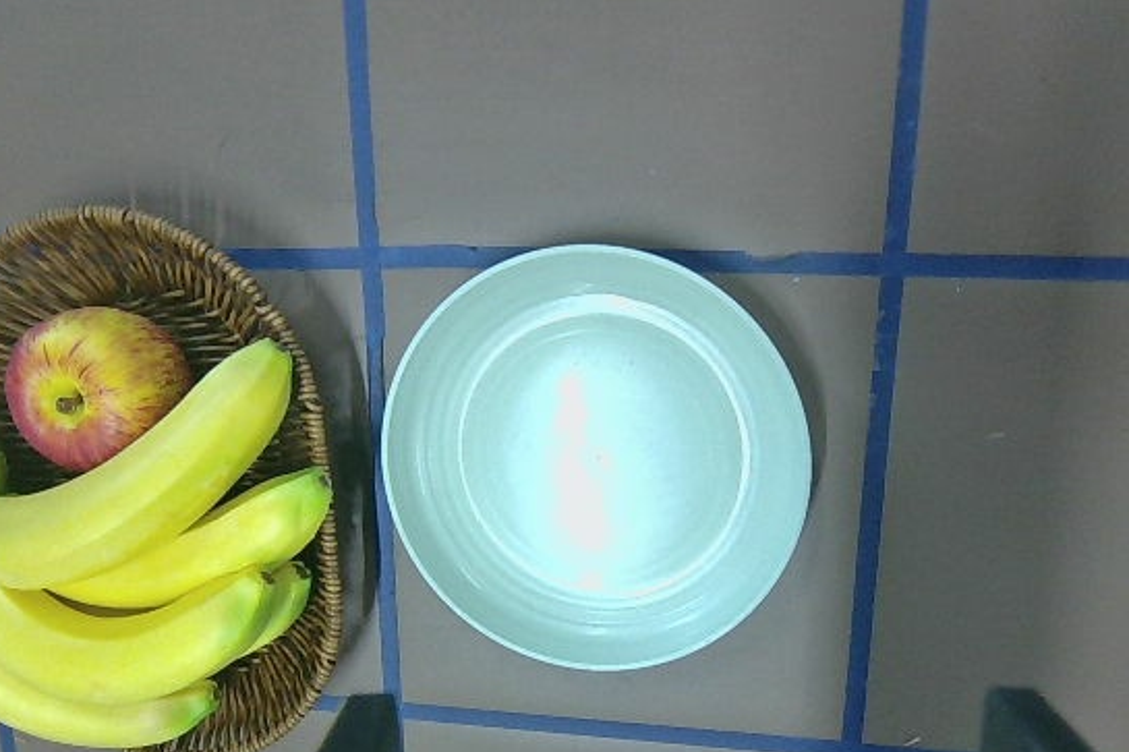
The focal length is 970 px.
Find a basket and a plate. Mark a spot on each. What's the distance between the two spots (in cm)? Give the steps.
Basket: at (90, 255), depth ≈ 45.2 cm
Plate: at (595, 438), depth ≈ 45.4 cm
Gap across the image ≈ 25.1 cm
Depth gap = 45.4 − 45.2 = 0.2 cm
Straight-line distance = √(gap across the image² + depth gap²) = √(25.1² + 0.2²) = 25.1 cm
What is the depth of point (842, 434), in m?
0.442
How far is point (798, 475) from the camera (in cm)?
43.1
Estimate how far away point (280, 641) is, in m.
0.493
